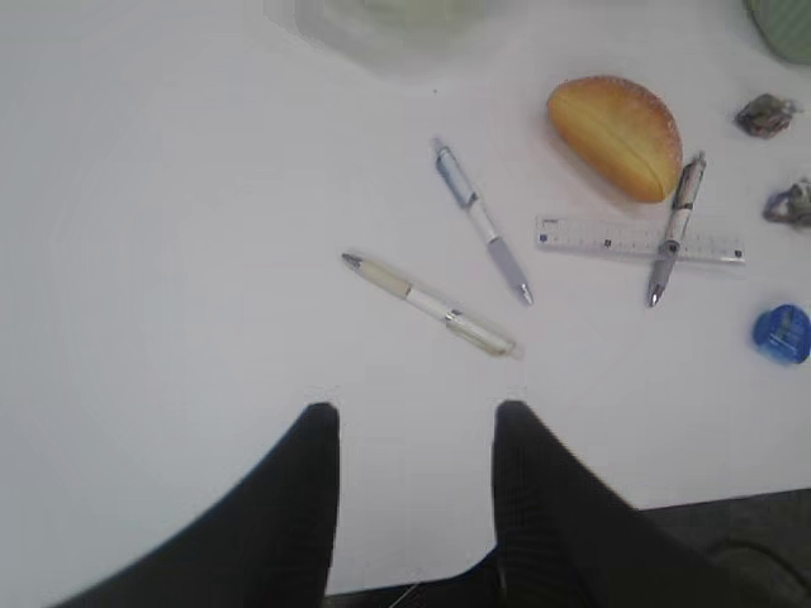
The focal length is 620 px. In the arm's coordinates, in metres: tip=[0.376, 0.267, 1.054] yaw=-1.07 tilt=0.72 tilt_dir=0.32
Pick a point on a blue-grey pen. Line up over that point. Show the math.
Blue-grey pen: pixel (463, 190)
Spot straight below the gripper: (336, 483)
Error right in the picture ≈ 0.085 m
Error up in the picture ≈ 0.213 m
Picture right, in the arm's axes = (cos(yaw), sin(yaw)) = (cos(-1.07), sin(-1.07)) = (0.480, -0.877)
Picture up, in the arm's axes = (-sin(yaw), cos(yaw)) = (0.877, 0.480)
Move = error right * picture right + error up * picture up = 0.085 * (0.480, -0.877) + 0.213 * (0.877, 0.480) = (0.228, 0.028) m
Goal = tip + move = (0.376, 0.267) + (0.228, 0.028) = (0.604, 0.295) m
Length of the move = sqrt(0.228^2 + 0.028^2) = 0.230 m
Lined up before moving (within 0.02 m)? 0.230 >= 0.02, so no
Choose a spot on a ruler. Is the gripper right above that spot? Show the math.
Ruler: pixel (575, 234)
Spot straight below the gripper: (336, 483)
Error right in the picture ≈ 0.176 m
Error up in the picture ≈ 0.186 m
Picture right, in the arm's axes = (cos(yaw), sin(yaw)) = (cos(-1.07), sin(-1.07)) = (0.480, -0.877)
Picture up, in the arm's axes = (-sin(yaw), cos(yaw)) = (0.877, 0.480)
Move = error right * picture right + error up * picture up = 0.176 * (0.480, -0.877) + 0.186 * (0.877, 0.480) = (0.248, -0.065) m
Goal = tip + move = (0.376, 0.267) + (0.248, -0.065) = (0.624, 0.202) m
Length of the move = sqrt(0.248^2 + (-0.065)^2) = 0.256 m
Lined up (within 0.02 m)? 0.256 >= 0.02, so no
